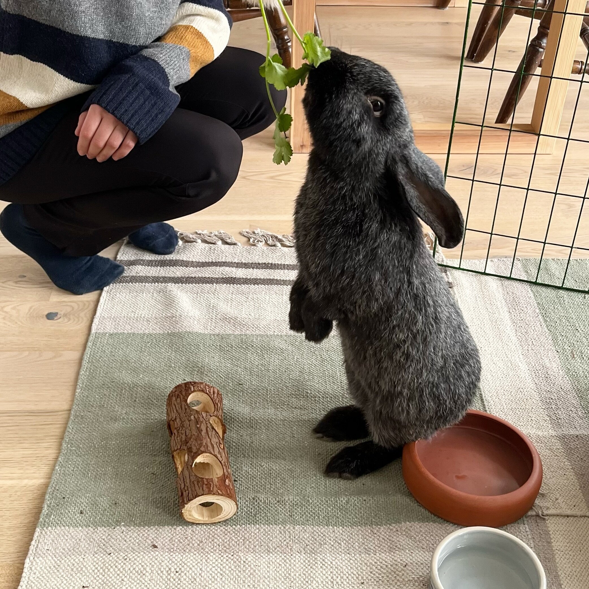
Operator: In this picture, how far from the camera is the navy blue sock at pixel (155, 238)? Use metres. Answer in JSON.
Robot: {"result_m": 1.76}
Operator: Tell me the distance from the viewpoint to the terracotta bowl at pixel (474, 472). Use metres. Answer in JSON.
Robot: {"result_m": 1.35}
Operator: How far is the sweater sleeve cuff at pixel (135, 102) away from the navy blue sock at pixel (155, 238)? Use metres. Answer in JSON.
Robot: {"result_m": 0.44}
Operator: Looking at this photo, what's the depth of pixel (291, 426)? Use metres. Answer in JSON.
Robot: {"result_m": 1.45}
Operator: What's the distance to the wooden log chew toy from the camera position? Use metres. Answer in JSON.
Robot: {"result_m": 1.31}
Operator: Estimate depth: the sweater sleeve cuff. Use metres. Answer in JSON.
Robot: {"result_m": 1.34}
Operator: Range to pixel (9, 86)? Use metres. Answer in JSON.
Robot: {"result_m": 1.34}
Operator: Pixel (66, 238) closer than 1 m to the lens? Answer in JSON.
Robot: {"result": false}
